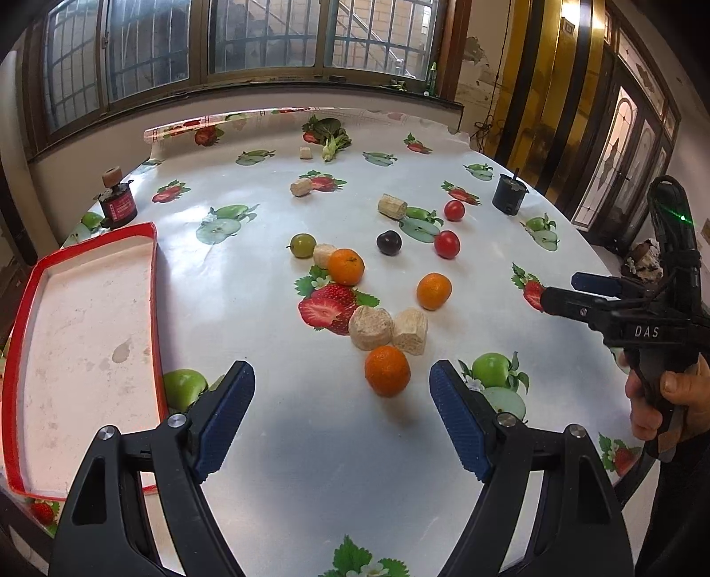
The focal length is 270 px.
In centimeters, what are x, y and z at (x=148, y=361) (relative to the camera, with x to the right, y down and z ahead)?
(-16.4, 6.0, 18.5)

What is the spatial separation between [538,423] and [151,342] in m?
0.332

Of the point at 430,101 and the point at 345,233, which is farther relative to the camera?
the point at 430,101

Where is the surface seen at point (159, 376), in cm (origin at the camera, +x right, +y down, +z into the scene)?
(-13.6, 6.4, 16.4)

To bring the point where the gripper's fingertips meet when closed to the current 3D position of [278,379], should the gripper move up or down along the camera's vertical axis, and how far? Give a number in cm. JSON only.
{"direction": "down", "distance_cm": 3.2}

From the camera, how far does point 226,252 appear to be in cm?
29.0

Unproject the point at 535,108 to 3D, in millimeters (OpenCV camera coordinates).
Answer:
(1034, -974, 925)

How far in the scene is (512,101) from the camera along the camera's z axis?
1003 millimetres

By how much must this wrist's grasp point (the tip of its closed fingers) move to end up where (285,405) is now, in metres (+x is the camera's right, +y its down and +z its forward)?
(-0.040, 0.048, 0.052)

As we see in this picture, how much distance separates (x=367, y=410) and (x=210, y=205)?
0.347 metres

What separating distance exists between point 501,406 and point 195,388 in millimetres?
251

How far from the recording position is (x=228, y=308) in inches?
9.36

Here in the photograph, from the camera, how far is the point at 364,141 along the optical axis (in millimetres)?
604

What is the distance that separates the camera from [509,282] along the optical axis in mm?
301

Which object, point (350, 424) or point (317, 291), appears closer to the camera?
point (350, 424)

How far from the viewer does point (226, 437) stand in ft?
0.267

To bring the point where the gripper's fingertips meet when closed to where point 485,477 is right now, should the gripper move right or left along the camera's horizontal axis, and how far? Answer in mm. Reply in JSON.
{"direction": "right", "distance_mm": 42}

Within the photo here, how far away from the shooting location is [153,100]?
2.988ft

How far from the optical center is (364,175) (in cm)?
46.4

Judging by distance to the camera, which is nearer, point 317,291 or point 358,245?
point 317,291

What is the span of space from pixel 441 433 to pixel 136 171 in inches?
27.44

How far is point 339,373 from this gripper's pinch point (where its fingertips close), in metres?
0.081

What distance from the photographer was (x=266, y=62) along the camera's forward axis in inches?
41.05

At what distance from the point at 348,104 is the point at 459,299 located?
127.9cm

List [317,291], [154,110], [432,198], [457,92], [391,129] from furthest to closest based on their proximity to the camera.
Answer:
[457,92] → [154,110] → [391,129] → [432,198] → [317,291]

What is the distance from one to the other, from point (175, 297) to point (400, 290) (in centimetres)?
22.9

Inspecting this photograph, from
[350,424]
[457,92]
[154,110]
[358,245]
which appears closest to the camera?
[350,424]
